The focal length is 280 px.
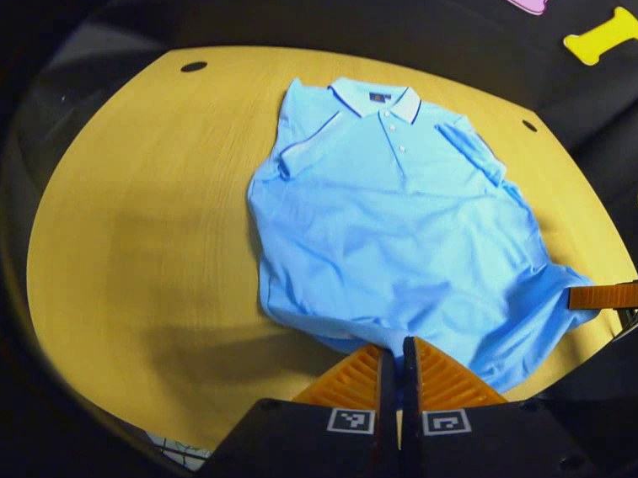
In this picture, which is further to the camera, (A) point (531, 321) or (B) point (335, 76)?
(B) point (335, 76)

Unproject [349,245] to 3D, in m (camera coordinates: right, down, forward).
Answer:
(0.028, 0.007, 0.253)

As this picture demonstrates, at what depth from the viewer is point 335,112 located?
371mm

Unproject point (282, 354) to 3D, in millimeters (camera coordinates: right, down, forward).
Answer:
(-36, 103, 200)

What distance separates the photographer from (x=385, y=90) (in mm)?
430

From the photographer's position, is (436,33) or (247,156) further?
(436,33)

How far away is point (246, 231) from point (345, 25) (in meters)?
0.519

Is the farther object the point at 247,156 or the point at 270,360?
the point at 247,156

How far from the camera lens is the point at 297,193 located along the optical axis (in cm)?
27.6

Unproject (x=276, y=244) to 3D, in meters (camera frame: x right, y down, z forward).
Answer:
(-0.037, 0.006, 0.237)

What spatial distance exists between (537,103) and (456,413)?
0.960 meters

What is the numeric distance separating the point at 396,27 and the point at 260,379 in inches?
26.82

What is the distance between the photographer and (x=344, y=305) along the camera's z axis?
221mm

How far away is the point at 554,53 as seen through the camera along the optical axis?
32.7 centimetres

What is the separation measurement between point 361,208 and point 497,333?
20.3 centimetres

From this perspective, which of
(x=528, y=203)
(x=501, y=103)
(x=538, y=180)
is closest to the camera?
(x=528, y=203)

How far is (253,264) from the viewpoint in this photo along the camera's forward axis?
23.7 centimetres

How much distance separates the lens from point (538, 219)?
12.96 inches

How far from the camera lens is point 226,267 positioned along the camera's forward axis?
233 millimetres

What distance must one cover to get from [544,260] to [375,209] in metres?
0.246

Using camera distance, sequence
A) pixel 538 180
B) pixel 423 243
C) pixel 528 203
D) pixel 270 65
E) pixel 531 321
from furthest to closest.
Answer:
pixel 270 65 > pixel 538 180 > pixel 528 203 > pixel 423 243 > pixel 531 321

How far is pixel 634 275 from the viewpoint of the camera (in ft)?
0.993

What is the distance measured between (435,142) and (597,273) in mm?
409
